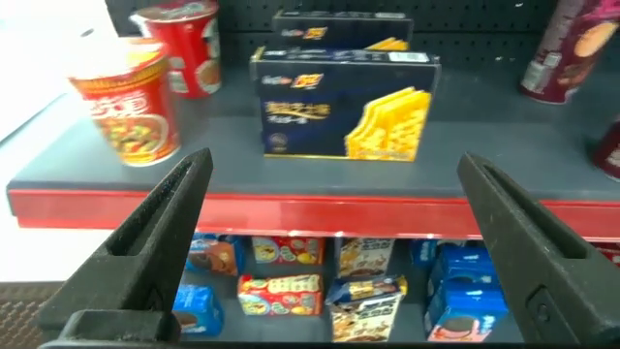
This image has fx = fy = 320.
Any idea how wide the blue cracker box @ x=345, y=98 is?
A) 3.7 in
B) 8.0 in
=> A
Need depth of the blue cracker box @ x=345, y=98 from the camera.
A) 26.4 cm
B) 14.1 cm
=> A
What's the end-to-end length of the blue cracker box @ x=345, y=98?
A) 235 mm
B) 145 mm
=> B
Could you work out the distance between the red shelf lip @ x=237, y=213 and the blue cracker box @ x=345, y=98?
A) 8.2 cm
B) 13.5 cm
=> B
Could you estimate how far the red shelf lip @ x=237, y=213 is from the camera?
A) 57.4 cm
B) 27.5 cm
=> B
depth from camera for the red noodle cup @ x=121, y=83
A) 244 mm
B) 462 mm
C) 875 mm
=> A
